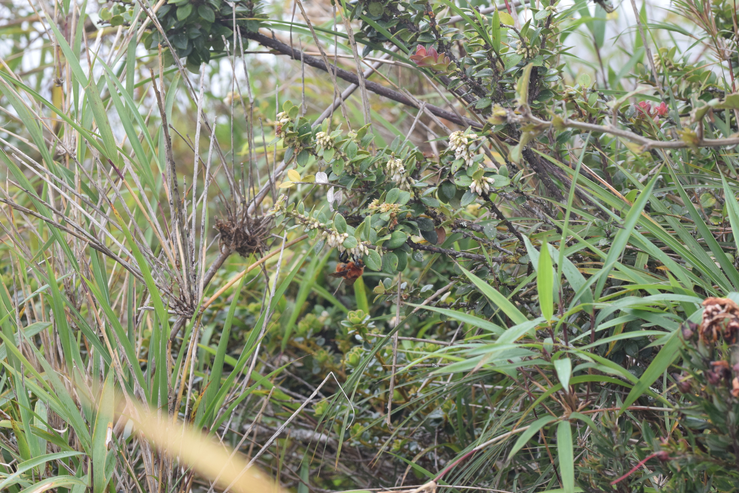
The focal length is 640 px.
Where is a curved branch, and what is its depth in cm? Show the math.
Location: (355, 79)
Opposite edges: (244, 35), (480, 128)
Size in pixels = √((480 - 244)² + (128 - 35)²) = 254 px
Physical size ≈ 33.6 cm
Distance from the camera = focal length · physical size / size in pixels = 640 · 33.6 / 254 = 84.7 cm
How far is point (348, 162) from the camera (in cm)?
66.7
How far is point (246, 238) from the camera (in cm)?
76.8
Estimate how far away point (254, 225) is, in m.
0.775
